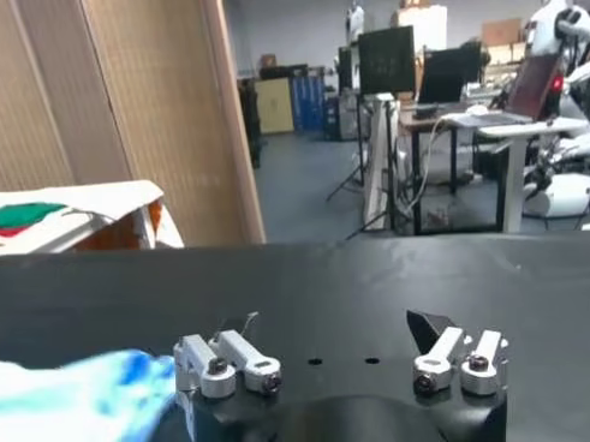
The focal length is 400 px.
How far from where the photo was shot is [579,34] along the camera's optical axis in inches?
83.92

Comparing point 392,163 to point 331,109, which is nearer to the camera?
point 392,163

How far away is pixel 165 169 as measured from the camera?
1.966 m

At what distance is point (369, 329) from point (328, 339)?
46 mm

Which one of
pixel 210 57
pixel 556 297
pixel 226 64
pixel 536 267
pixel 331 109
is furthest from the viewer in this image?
pixel 331 109

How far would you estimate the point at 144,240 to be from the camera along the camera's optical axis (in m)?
1.322

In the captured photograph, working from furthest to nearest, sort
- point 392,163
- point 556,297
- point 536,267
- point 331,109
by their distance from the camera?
point 331,109, point 392,163, point 536,267, point 556,297

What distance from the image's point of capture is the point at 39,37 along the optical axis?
1.939 meters

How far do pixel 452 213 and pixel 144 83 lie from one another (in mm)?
2171

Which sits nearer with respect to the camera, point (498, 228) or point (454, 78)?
point (498, 228)

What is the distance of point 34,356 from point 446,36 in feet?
22.840

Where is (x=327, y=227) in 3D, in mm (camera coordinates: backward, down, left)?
(-2940, 50, -245)

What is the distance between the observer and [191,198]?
2.050 meters

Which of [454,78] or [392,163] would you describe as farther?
[454,78]

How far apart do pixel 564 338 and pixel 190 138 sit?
184.6 cm

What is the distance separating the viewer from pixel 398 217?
241.0 centimetres

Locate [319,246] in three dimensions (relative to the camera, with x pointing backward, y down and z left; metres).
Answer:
(-0.633, 0.041, -0.039)

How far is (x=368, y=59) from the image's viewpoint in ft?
6.872

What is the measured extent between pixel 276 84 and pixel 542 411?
258.69 inches

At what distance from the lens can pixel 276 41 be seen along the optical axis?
6348mm

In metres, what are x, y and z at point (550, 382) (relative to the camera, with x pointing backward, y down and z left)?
(-0.320, 0.137, -0.218)

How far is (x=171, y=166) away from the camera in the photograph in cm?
197.2

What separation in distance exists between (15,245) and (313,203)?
274.0cm
